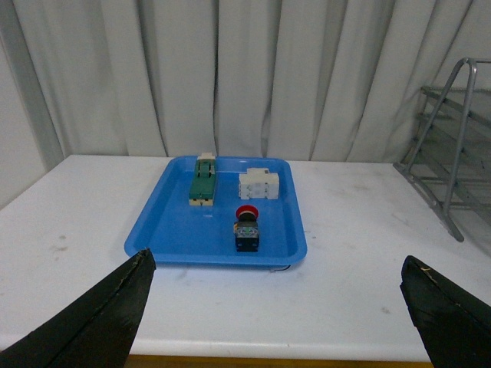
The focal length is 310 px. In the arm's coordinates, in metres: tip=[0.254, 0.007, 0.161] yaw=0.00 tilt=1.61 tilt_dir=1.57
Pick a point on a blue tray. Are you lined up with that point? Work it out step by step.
Blue tray: at (182, 234)
Going straight down, the gripper lands: below the picture
Offset right in the picture ≈ -0.106 m
Offset up in the picture ≈ 0.330 m
Picture right, in the arm's axes = (cos(yaw), sin(yaw)) = (cos(0.00), sin(0.00)) = (1.000, 0.000)
Picture up, in the arm's axes = (-sin(yaw), cos(yaw)) = (0.000, 1.000)
Move = offset right × picture right + offset up × picture up = -0.106 × (1.000, 0.000) + 0.330 × (0.000, 1.000) = (-0.106, 0.330) m
Goal = tip + move = (0.254, 0.007) + (-0.106, 0.330) = (0.148, 0.337) m
Length of the move = √((-0.106)² + 0.330²) = 0.347 m
Lined up (within 0.02 m)? 0.347 ≥ 0.02, so no
